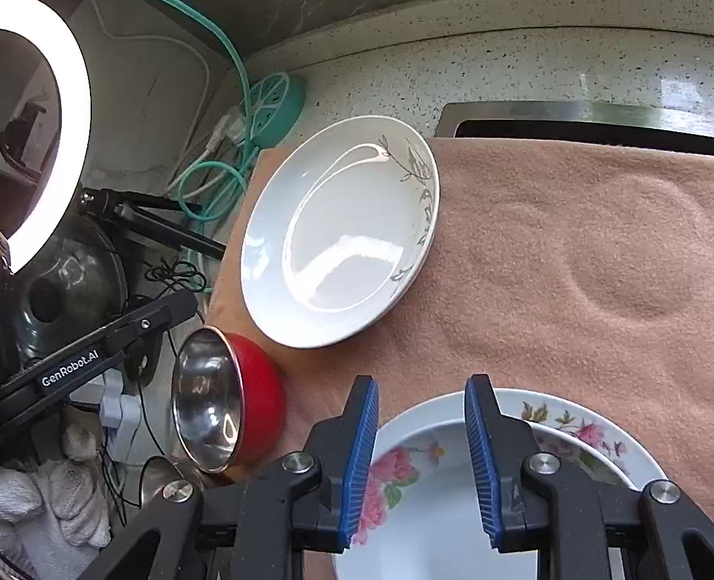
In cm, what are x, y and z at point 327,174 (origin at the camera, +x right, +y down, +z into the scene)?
(-2.6, -9.6, 32.9)

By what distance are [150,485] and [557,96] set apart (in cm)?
47.2

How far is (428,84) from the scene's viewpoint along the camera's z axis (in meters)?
0.346

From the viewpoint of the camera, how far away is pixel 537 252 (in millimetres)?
213

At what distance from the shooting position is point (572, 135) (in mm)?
247

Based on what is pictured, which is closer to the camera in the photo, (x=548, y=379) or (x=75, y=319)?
(x=548, y=379)

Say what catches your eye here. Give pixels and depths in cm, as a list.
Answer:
- floral plates [451, 559]: 19.2 cm
- steel-lined red bowl [222, 406]: 32.0 cm
- countertop [548, 51]: 27.5 cm
- pink towel [645, 286]: 16.9 cm

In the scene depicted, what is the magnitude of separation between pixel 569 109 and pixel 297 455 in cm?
29.6

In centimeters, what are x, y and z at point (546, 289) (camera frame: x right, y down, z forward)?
(10.4, 0.0, 20.4)

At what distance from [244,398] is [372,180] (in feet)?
0.604

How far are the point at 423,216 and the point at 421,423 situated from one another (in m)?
0.132

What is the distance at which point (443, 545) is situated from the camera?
0.644 feet

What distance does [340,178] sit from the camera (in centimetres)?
32.4

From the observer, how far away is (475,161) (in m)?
0.253

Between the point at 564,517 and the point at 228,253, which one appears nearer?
the point at 564,517

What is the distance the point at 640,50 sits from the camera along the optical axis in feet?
0.733

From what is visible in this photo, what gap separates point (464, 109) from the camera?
311mm
